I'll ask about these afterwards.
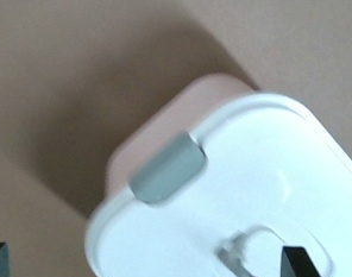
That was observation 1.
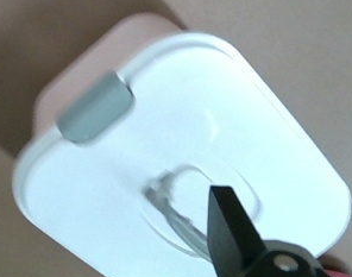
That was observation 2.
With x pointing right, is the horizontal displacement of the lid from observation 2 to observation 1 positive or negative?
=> Positive.
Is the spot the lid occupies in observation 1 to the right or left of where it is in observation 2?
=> Right.
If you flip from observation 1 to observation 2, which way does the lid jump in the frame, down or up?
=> Up.
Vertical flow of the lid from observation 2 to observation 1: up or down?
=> Down.
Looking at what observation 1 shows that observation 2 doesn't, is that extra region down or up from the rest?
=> Up.
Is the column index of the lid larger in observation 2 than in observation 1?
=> No.
